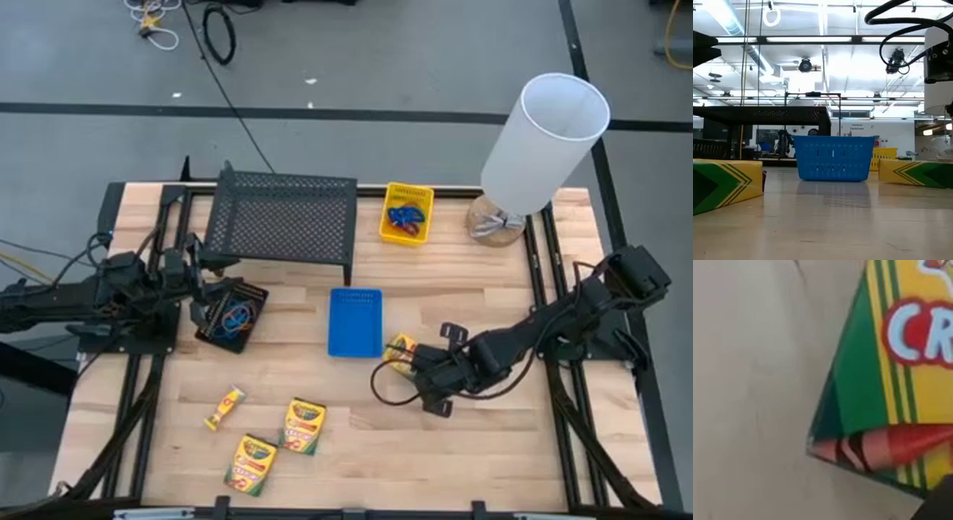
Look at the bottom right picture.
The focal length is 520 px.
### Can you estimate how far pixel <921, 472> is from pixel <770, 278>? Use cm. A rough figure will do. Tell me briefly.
6 centimetres or so.

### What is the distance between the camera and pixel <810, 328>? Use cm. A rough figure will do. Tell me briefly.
Around 13 centimetres.

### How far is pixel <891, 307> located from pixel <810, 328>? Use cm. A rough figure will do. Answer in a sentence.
I get 3 centimetres.

